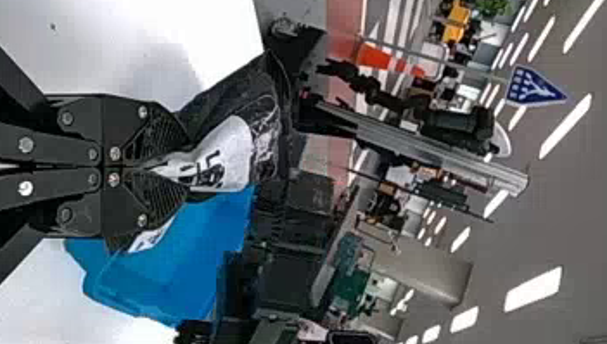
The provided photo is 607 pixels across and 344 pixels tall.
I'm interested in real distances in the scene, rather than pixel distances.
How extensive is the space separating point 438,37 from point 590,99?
14.457ft

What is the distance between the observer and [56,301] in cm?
40.9

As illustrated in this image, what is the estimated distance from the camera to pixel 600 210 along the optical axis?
133.16 inches

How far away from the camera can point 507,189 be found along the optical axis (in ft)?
5.93

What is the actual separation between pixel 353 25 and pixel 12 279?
3660 millimetres

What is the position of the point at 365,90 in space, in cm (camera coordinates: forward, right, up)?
(189.1, 31.6, 41.3)

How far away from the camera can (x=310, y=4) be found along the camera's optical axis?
8.098 ft

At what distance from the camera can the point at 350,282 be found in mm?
3234

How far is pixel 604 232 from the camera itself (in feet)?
10.43

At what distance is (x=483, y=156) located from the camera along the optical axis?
1.87 m

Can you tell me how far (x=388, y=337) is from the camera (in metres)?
7.93

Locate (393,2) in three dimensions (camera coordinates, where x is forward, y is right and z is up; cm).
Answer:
(465.6, 113.4, 214.0)

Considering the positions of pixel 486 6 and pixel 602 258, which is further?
pixel 486 6

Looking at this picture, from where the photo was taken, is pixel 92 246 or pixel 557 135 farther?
pixel 557 135

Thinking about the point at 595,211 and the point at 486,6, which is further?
the point at 486,6

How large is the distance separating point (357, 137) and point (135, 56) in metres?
1.73

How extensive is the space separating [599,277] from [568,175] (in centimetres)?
172.2

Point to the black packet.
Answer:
(263, 137)
